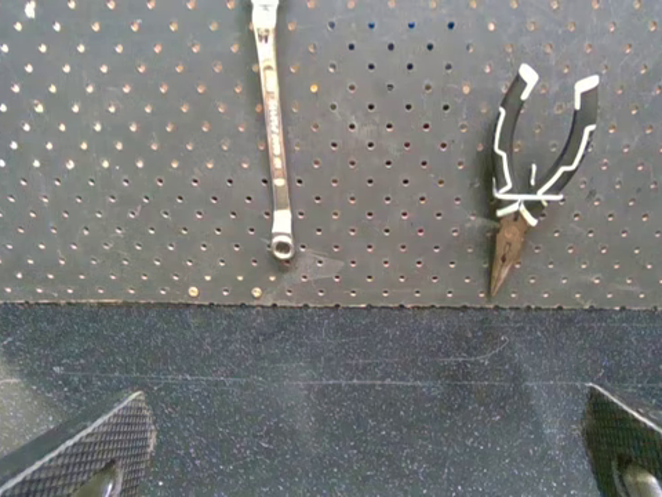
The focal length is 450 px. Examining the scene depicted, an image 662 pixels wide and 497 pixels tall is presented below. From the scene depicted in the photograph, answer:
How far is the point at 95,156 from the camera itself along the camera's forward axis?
333 millimetres

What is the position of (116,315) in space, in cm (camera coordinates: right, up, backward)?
(-17.2, -5.4, -36.8)

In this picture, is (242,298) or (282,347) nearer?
(282,347)

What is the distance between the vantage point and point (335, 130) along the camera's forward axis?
1.028 feet

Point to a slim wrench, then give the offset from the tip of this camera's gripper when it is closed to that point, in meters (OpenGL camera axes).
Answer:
(275, 131), offset (-0.043, 0.116, -0.212)

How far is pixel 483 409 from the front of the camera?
0.273 metres

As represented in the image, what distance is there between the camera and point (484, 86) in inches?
11.61

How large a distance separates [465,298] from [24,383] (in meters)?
0.322

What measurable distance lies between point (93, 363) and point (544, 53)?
373 millimetres

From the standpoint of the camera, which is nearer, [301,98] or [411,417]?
[411,417]

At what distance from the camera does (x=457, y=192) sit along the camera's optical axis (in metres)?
0.324

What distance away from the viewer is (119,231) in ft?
1.163

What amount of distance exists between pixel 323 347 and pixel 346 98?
176mm

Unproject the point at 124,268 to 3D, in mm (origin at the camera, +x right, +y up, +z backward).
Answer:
(-165, -16, -367)

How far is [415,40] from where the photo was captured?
0.944 ft

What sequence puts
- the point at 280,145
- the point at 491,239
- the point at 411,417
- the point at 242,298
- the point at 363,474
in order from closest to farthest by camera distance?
the point at 363,474 < the point at 411,417 < the point at 280,145 < the point at 491,239 < the point at 242,298

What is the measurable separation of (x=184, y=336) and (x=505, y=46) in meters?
0.305

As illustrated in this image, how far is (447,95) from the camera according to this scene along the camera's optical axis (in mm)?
299
